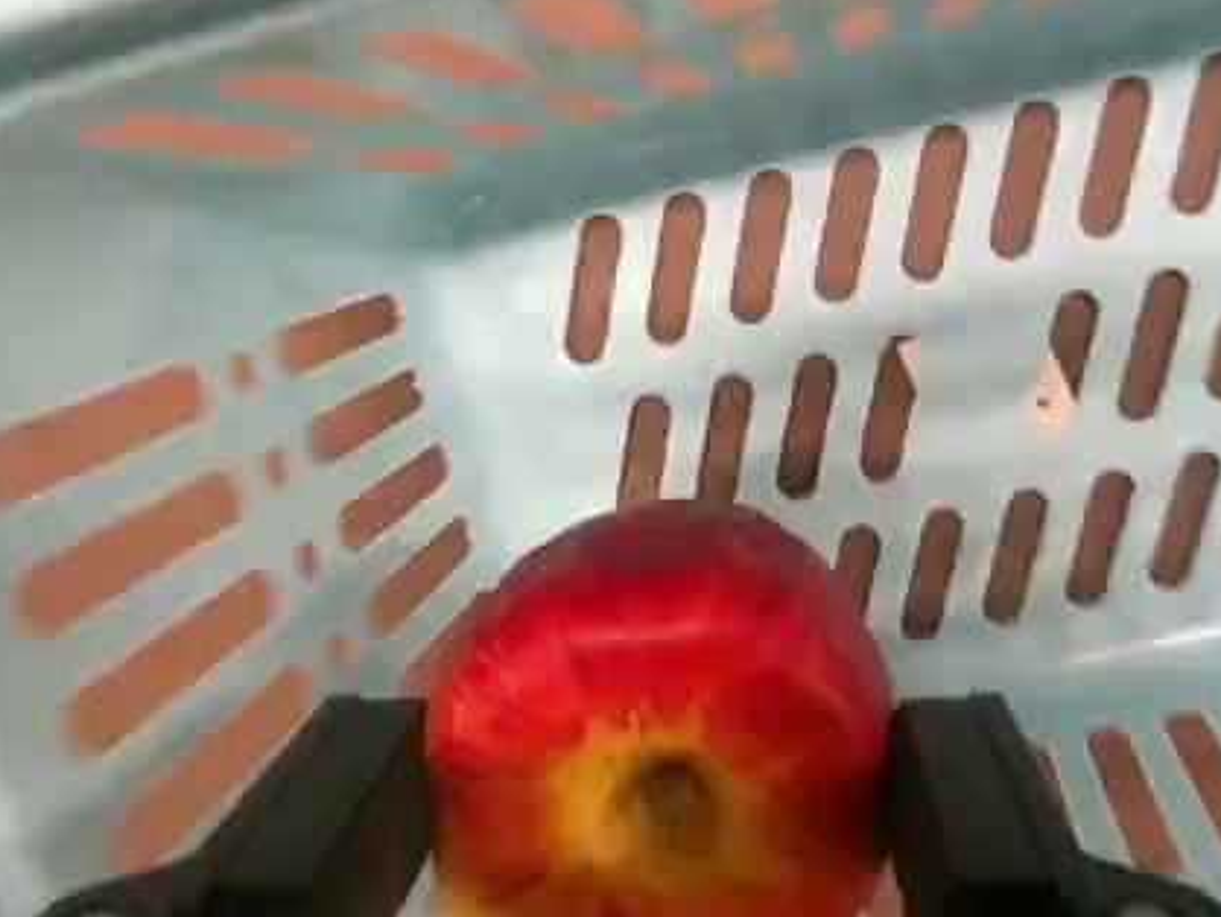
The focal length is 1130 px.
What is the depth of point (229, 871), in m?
0.102
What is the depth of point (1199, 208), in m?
0.268
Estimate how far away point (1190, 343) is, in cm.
27.5
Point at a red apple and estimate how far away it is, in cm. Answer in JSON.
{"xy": [658, 711], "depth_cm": 12.7}
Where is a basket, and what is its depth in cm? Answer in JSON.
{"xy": [1041, 127], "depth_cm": 26.7}
